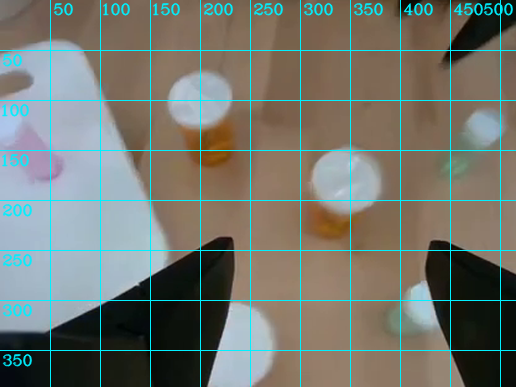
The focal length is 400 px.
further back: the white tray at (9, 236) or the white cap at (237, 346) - The white tray
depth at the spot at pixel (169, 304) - 2.8in
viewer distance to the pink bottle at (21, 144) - 11.4in
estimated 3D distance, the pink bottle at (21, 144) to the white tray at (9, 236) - 2.8in
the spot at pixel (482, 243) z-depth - 12.1in
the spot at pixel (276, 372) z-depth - 10.6in
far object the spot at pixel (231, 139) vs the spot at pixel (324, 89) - The spot at pixel (324, 89)
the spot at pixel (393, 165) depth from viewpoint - 13.4in
